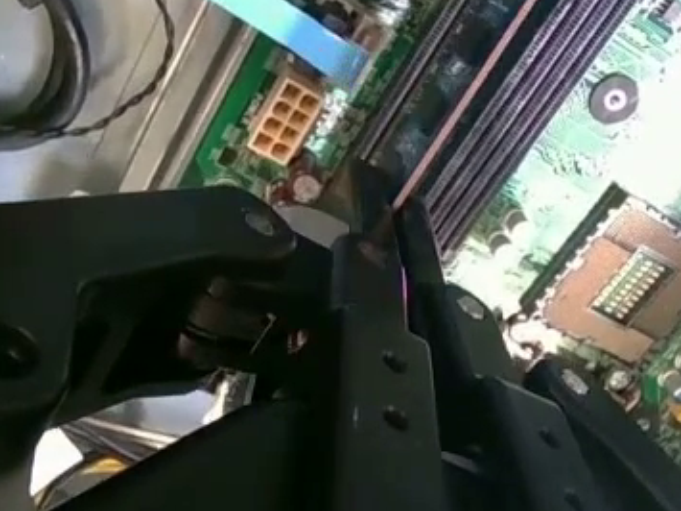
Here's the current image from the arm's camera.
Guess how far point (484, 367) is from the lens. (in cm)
The camera is 10.9 cm from point (484, 367).

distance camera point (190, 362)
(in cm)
Its depth is about 10.7 cm.

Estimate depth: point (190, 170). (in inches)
Roughly 7.1 in.

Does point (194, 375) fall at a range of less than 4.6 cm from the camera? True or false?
false

